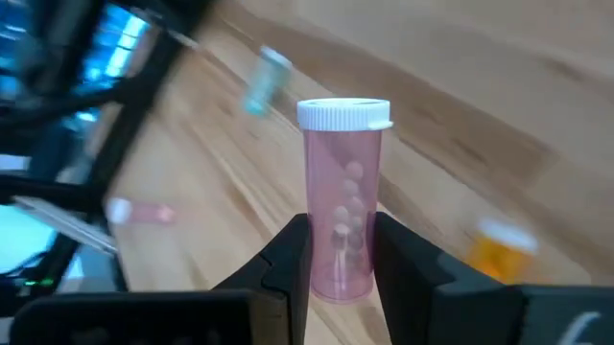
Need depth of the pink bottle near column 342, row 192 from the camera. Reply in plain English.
In camera coordinates, the pink bottle near column 342, row 192 has a depth of 0.092 metres.
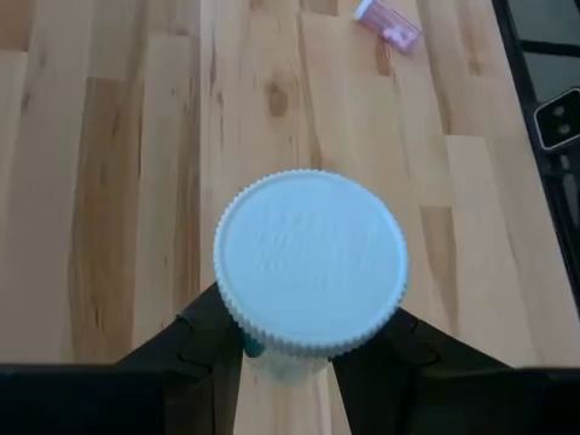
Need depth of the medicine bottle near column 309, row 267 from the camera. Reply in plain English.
In camera coordinates, the medicine bottle near column 309, row 267 has a depth of 0.065 metres.
